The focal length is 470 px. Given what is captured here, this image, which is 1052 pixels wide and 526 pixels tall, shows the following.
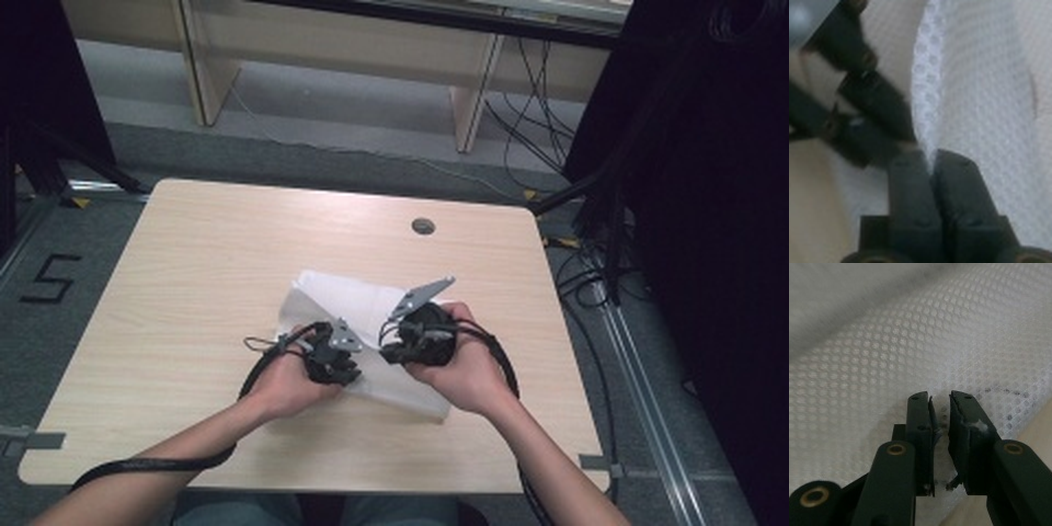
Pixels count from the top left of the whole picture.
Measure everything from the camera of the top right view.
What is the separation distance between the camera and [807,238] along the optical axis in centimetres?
20.2

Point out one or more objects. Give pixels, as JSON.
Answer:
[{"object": "mesh cloth", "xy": [967, 61]}]

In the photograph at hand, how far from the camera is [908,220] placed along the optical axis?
0.080 m

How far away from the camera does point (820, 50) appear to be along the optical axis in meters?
0.181

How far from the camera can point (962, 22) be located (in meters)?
0.143

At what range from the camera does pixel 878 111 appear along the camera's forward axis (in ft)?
0.625

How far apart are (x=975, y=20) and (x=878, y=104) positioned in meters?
0.058

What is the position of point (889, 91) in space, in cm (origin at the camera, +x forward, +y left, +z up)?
(19.6, 1.3, 1.6)

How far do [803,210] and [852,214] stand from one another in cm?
2.3

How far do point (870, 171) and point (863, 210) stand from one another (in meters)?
0.018

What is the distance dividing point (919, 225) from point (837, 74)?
0.163 metres

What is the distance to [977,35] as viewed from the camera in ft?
0.491

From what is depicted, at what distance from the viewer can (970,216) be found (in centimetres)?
8.1

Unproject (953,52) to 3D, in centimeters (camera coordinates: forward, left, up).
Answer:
(13.6, -0.9, 2.2)

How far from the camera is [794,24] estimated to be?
0.358 ft
